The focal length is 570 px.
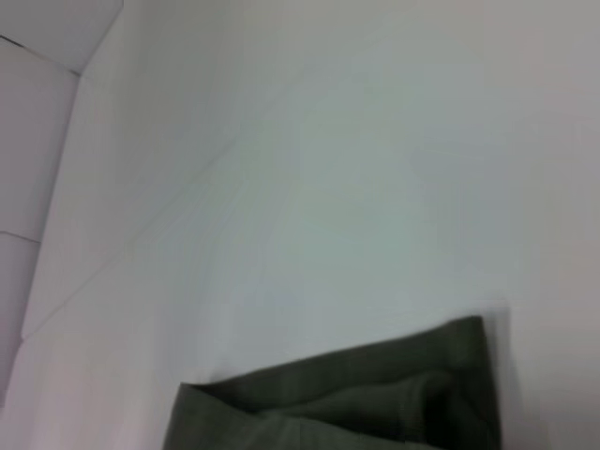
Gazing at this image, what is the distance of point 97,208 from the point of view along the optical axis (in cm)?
78.8

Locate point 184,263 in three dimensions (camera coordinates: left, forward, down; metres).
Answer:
(0.107, 0.501, 0.031)

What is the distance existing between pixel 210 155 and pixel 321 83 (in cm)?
16.0

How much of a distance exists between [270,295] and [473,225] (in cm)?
15.8

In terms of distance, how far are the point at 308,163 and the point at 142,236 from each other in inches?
11.28

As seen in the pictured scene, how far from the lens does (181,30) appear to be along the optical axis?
0.740 meters

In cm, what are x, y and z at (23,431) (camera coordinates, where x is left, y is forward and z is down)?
(35.8, 72.8, 25.9)

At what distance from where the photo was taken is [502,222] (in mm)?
251

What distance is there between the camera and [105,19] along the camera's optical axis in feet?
3.588

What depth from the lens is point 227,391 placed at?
0.363 m

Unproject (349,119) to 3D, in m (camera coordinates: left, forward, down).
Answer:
(-0.029, 0.371, -0.071)

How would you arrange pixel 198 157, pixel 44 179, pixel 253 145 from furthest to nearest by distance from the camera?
pixel 44 179 > pixel 198 157 > pixel 253 145

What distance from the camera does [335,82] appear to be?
1.315 feet

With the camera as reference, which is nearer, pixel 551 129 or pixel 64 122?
pixel 551 129

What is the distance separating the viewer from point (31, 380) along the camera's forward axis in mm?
777

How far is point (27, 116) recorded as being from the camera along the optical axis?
111.2cm

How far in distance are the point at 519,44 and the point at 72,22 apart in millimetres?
1035

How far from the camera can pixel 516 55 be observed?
10.94 inches

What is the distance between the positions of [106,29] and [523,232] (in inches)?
42.04

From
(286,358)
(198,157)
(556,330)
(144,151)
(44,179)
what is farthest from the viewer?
(44,179)

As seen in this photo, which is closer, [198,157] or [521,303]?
[521,303]

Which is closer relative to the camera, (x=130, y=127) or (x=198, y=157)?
(x=198, y=157)

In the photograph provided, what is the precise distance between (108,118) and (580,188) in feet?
2.657
